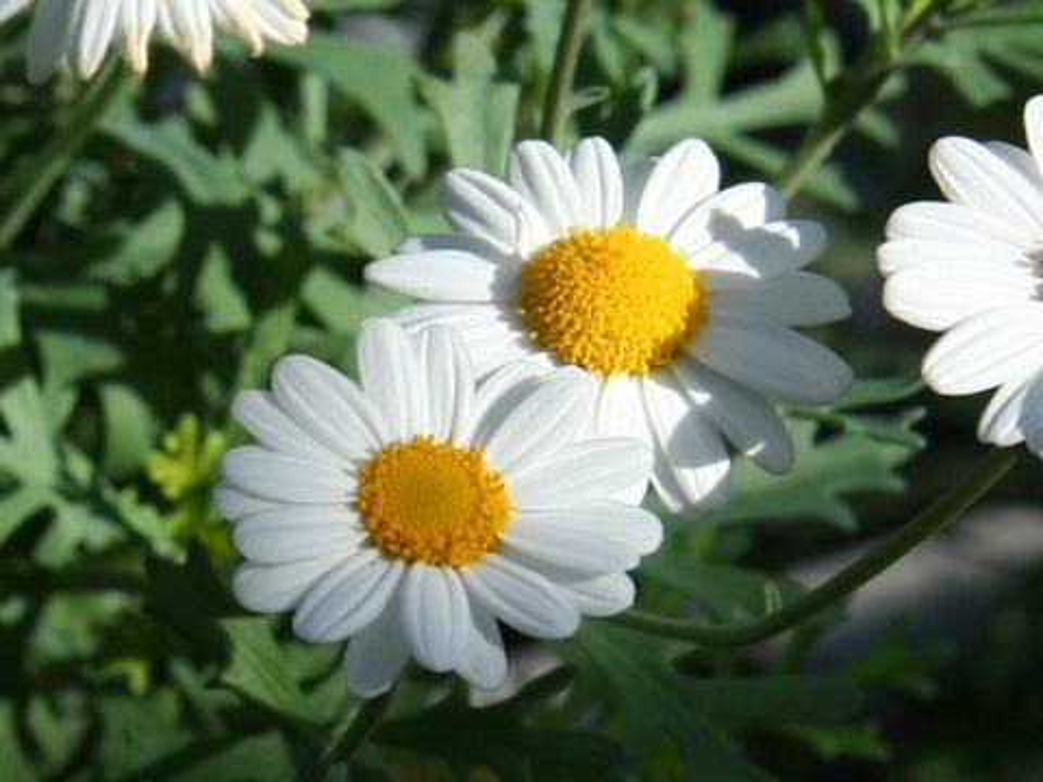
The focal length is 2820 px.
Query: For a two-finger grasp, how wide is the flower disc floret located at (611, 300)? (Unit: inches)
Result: 0.6 inches
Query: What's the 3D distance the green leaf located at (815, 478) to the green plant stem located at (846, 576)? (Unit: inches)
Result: 2.8 inches
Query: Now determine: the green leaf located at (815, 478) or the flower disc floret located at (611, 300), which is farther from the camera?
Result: The green leaf
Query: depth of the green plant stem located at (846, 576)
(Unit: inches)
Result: 8.9 inches
